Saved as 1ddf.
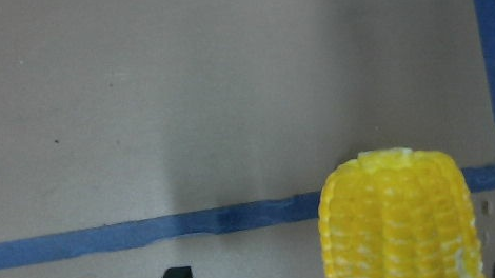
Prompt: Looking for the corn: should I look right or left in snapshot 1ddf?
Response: right

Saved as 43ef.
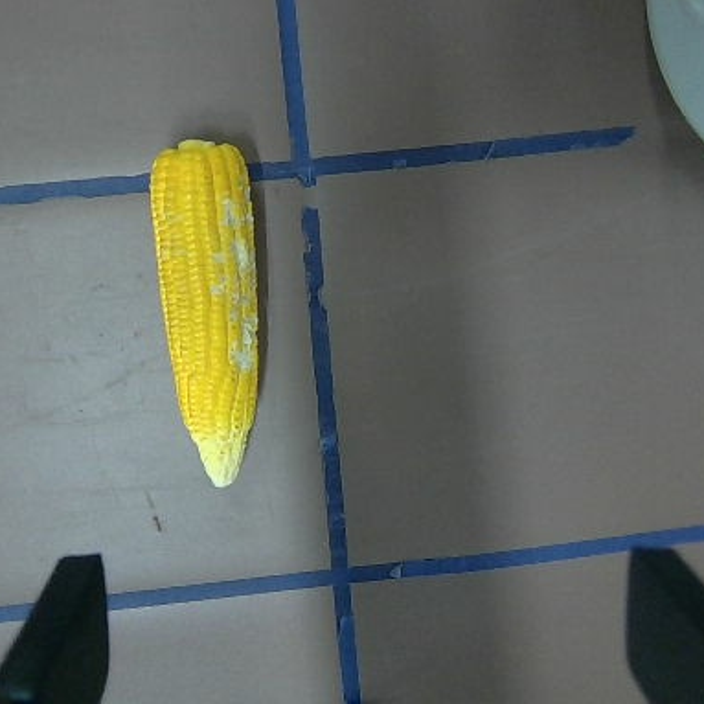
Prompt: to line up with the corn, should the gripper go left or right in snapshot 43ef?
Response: left

